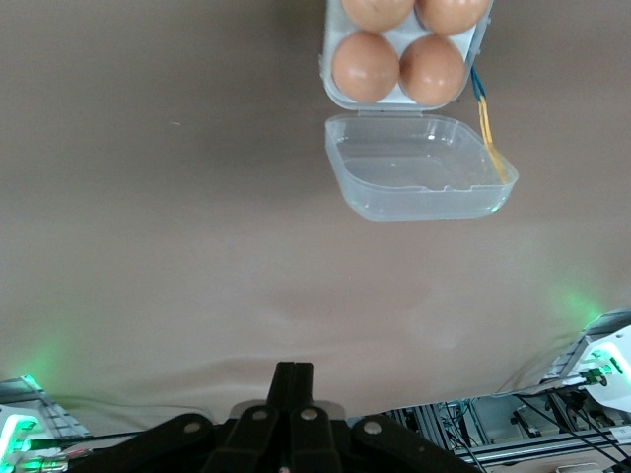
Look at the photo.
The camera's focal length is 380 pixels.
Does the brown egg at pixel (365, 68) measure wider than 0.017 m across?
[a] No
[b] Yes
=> b
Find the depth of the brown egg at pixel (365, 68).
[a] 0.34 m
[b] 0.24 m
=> b
